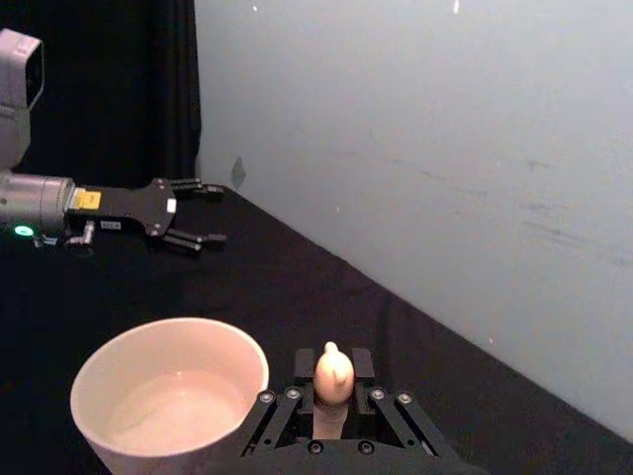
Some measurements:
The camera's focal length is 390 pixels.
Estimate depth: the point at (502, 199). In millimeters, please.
412 mm
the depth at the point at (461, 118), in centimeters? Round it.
43 cm
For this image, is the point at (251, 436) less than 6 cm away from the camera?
nope
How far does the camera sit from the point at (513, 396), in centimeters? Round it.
38 cm
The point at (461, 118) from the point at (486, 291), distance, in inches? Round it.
8 in
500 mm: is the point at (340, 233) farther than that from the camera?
yep
